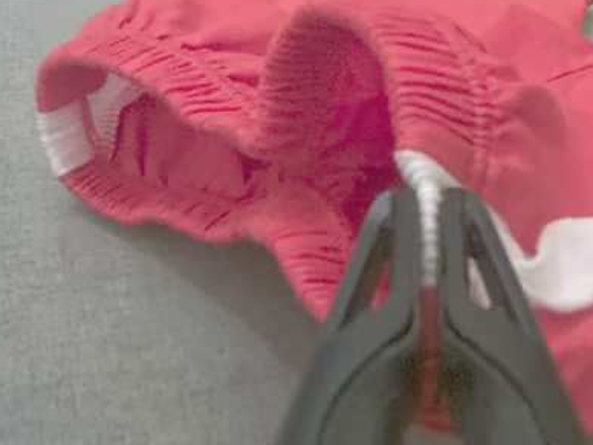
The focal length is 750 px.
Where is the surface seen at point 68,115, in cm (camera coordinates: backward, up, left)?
(-22.6, 3.1, 6.5)

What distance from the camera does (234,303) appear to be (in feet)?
0.698

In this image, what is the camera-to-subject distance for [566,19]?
344 millimetres

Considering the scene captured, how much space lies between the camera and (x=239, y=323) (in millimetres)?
208

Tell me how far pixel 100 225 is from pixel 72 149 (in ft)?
0.078

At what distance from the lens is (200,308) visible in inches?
8.29

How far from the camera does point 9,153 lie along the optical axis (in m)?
0.250

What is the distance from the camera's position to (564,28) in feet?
1.000

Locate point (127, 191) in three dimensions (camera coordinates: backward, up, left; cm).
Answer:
(-22.7, 0.9, 4.8)

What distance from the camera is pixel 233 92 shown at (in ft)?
0.612

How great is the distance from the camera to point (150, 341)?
0.203 metres

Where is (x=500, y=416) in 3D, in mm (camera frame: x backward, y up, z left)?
(-72, -19, -20)

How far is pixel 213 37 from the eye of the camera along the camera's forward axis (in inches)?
8.29
